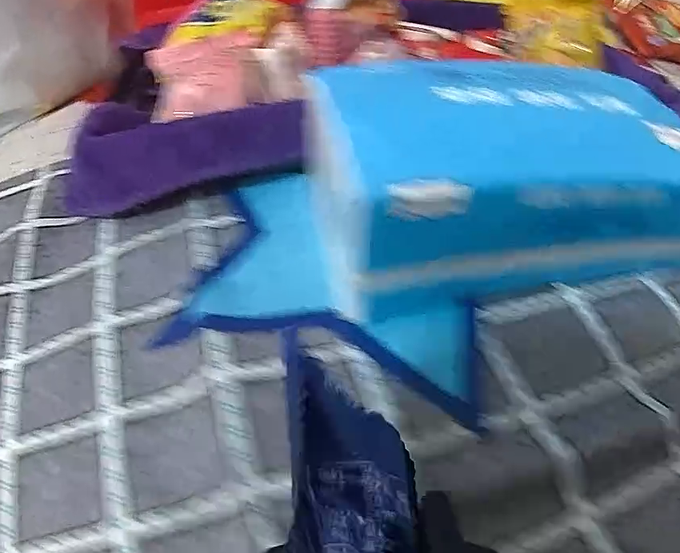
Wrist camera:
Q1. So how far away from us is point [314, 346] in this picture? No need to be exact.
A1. 16 cm

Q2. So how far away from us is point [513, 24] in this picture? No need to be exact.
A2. 25 cm

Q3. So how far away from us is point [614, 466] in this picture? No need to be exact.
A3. 12 cm

